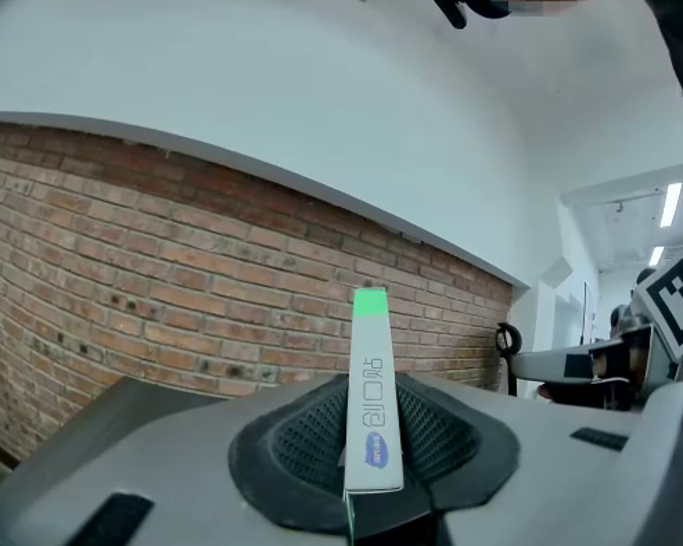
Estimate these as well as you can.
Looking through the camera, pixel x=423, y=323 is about 33.2 inches away.
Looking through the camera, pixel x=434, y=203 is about 28.6 inches away.
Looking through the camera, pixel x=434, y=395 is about 2.9 inches away.
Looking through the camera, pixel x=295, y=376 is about 25.0 inches away.
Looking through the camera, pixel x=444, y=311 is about 35.2 inches away.
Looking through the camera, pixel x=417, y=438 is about 2.8 inches away.
